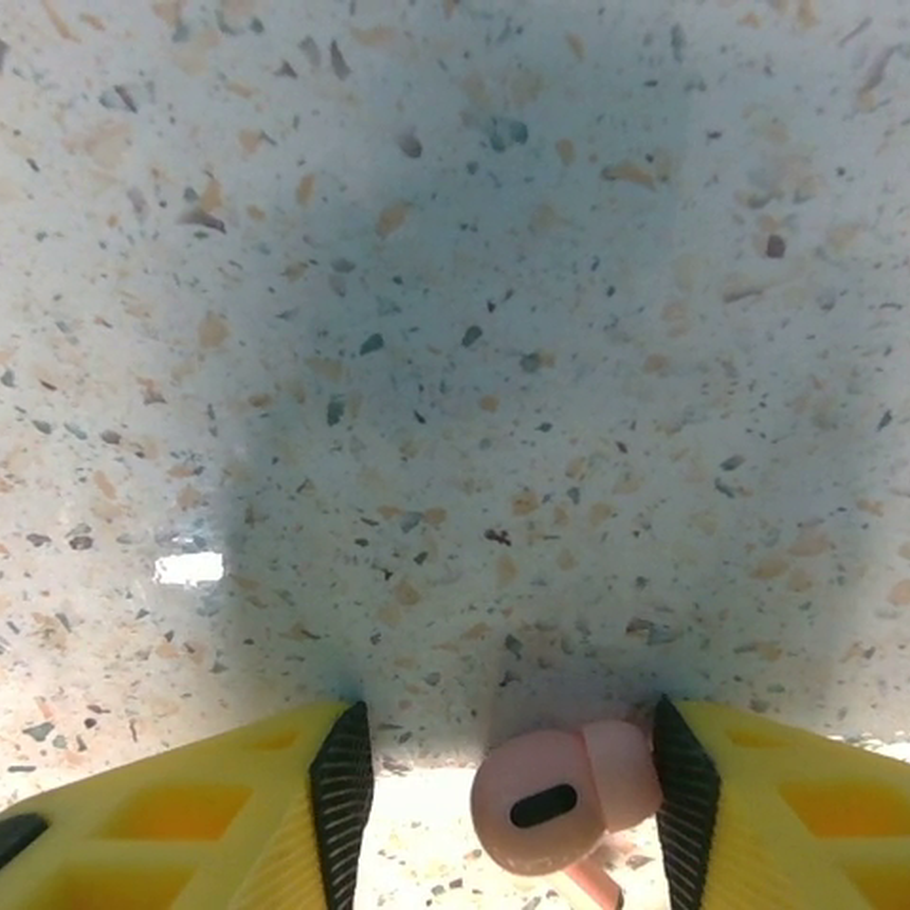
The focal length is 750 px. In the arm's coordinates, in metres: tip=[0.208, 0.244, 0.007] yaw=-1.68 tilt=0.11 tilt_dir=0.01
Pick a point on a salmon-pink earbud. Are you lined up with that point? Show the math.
Salmon-pink earbud: at (558, 806)
Where the gripper would land: (510, 738)
Gap right in the image ≈ 0.005 m
Gap up in the image ≈ -0.001 m
Image right, in the arm's axes = (cos(yaw), sin(yaw)) = (cos(-1.68), sin(-1.68)) = (-0.109, -0.994)
Image up, in the arm's axes = (-sin(yaw), cos(yaw)) = (0.994, -0.109)
Move = gap right × image right + gap up × image up = 0.005 × (-0.109, -0.994) + (-0.001) × (0.994, -0.109) = (-0.002, -0.005) m
Target = tip + move = (0.208, 0.244) + (-0.002, -0.005) = (0.206, 0.239) m
Distance to move = √((-0.002)² + (-0.005)²) = 0.005 m
Lined up (within 0.02 m)? 0.005 < 0.02, so yes
